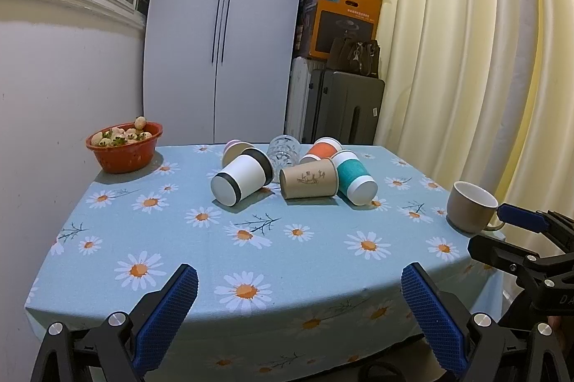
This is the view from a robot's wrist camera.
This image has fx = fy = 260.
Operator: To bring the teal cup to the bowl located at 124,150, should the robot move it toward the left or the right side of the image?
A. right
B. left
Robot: B.
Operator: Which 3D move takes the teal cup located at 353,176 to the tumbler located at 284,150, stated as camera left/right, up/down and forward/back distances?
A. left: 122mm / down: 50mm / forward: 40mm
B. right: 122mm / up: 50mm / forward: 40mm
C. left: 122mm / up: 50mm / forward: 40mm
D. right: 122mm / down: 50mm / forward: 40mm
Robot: C.
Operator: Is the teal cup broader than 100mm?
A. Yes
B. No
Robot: B.
